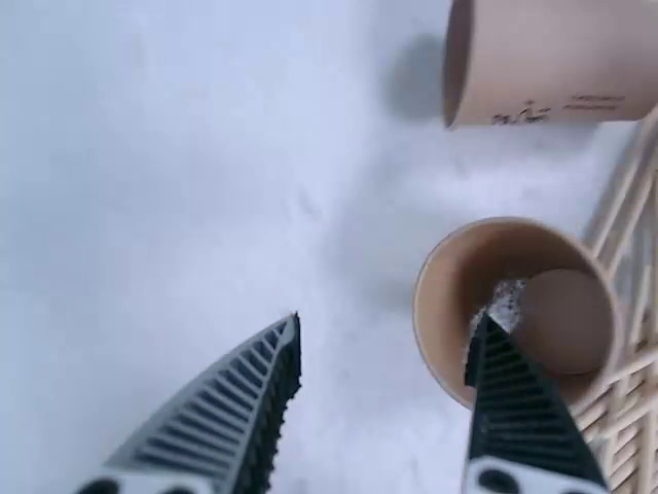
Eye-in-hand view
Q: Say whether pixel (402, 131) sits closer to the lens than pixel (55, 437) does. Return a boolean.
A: True
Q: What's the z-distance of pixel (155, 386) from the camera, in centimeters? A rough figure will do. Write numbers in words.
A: Twenty-nine centimetres
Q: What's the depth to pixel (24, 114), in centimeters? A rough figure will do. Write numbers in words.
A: Thirty centimetres
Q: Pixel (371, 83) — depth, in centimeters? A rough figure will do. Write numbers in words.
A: Twenty-six centimetres
